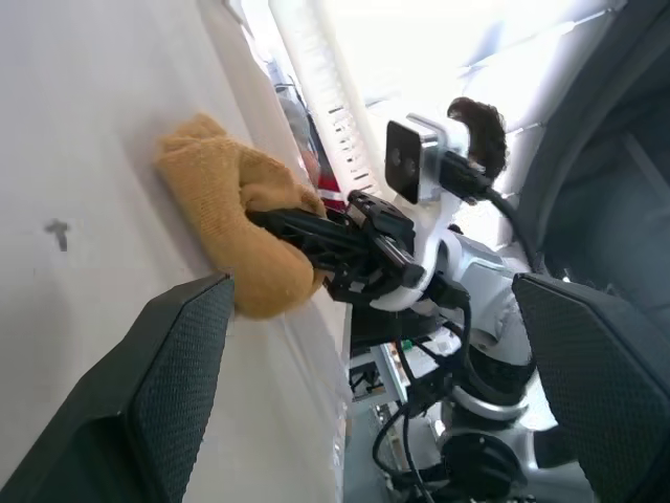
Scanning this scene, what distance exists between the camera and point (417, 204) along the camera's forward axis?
0.759ft

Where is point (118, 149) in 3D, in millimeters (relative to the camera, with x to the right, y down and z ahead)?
(-73, -36, 140)

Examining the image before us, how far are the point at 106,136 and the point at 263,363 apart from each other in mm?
114

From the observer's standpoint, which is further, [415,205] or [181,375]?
[415,205]

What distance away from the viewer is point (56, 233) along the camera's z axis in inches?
3.87

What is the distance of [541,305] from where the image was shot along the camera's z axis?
0.088m

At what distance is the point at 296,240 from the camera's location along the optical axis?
218mm

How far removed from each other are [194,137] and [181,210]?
0.112 feet

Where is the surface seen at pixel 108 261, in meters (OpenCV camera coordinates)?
(-0.061, 0.002, 0.112)

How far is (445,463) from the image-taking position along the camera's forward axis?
0.342m

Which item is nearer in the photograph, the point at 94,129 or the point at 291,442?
the point at 94,129

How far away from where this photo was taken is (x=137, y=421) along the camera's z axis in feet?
0.187

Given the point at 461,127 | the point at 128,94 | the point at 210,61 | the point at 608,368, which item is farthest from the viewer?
the point at 210,61

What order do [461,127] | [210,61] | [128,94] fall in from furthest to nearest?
[210,61] → [461,127] → [128,94]

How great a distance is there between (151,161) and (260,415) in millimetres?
109

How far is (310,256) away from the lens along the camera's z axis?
22.0 centimetres

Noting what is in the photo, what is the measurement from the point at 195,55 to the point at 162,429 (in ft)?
0.945

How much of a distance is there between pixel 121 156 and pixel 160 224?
0.026m

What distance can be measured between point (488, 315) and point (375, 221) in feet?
0.371

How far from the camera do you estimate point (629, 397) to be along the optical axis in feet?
0.203

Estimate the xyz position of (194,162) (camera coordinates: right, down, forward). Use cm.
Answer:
(-5.6, -3.6, 16.4)

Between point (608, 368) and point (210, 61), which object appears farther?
point (210, 61)

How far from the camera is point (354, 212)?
0.238 m
